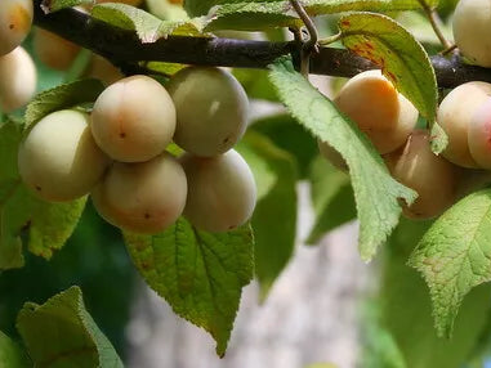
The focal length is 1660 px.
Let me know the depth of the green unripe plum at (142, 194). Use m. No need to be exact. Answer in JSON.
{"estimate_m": 0.46}
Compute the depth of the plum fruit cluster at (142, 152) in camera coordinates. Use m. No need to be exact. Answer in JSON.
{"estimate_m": 0.45}
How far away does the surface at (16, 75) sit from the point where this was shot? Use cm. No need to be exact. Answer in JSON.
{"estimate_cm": 55}
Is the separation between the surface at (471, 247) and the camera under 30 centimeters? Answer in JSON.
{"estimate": false}
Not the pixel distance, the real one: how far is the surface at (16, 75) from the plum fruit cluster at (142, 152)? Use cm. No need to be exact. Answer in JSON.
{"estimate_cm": 11}
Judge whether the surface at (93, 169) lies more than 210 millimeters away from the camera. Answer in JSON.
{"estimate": true}
